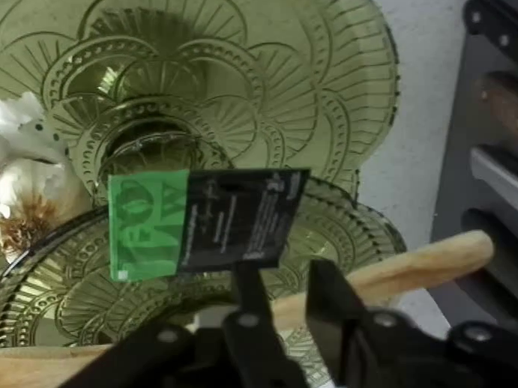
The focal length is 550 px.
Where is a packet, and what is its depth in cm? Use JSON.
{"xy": [223, 219], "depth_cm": 22.2}
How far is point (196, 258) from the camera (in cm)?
23.5
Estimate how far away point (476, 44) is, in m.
0.422
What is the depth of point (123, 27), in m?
0.287
